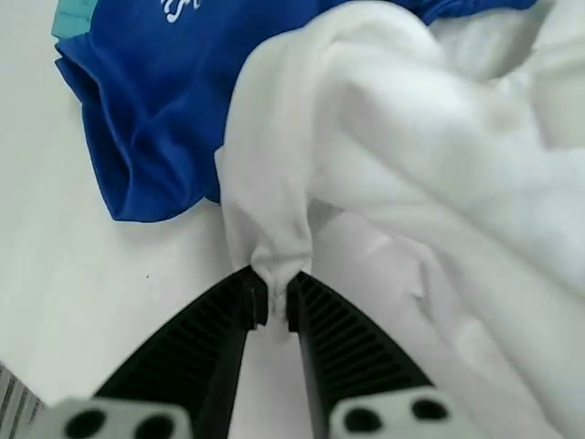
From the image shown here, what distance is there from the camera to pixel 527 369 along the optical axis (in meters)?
0.129

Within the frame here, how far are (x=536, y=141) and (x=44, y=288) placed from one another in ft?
0.853

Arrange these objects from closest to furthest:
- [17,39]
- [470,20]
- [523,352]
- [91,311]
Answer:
[523,352] → [470,20] → [91,311] → [17,39]

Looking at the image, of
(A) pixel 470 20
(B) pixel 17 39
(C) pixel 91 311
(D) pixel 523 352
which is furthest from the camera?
(B) pixel 17 39

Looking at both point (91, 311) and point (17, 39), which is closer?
point (91, 311)

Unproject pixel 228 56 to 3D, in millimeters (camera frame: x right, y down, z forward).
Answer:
(-23, -60, 149)

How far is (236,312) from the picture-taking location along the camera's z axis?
0.114 metres

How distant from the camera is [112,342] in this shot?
21.6cm

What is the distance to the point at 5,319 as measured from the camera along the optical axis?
0.258m

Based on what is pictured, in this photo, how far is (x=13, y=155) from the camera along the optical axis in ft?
0.902

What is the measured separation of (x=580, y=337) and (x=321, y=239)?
0.091m

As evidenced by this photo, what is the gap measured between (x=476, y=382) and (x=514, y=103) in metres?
0.096

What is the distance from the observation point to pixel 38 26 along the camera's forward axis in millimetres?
279

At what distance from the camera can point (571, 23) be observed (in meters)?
0.137

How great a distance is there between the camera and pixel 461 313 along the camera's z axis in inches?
5.57

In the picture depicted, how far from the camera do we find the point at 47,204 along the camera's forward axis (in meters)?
0.254

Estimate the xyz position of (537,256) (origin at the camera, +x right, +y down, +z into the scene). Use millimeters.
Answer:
(78, 11, 132)

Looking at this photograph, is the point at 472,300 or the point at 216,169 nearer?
the point at 472,300

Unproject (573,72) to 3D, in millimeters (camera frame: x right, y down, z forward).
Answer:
(92, -49, 135)

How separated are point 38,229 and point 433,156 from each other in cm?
23.4

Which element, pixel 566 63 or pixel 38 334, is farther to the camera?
pixel 38 334

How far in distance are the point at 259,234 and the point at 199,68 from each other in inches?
2.63

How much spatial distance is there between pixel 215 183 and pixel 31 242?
0.500ft
